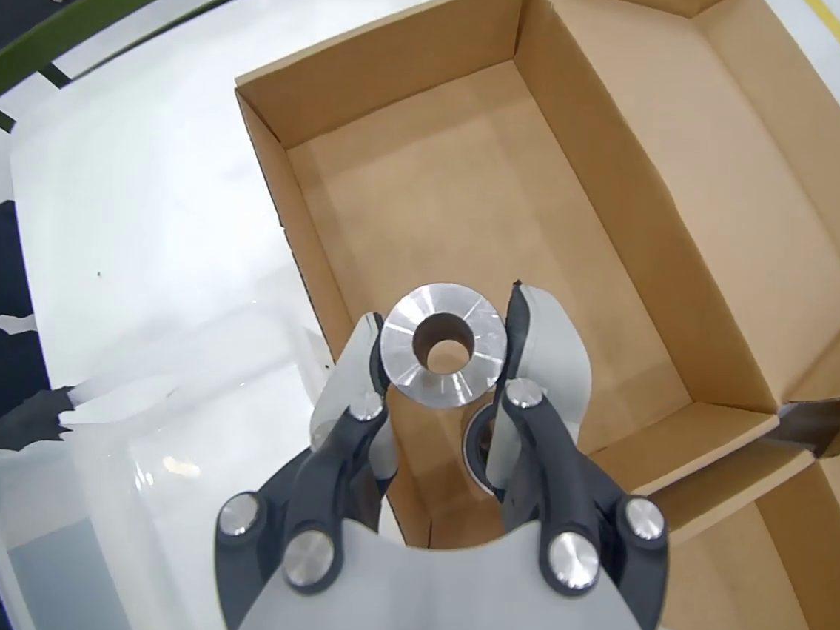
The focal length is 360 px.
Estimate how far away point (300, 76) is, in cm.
22.8
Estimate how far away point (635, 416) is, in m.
0.243
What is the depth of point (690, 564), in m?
0.227
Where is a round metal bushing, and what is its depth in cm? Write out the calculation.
Location: (434, 314)
Edge pixels: (387, 316), (499, 373)
Apparent size = sqrt((499 - 387)^2 + (373 - 316)^2) = 126 px
Real size ≈ 3.8 cm
Depth = focal length * real size / apparent size = 360 * 3.8 / 126 = 10.9 cm
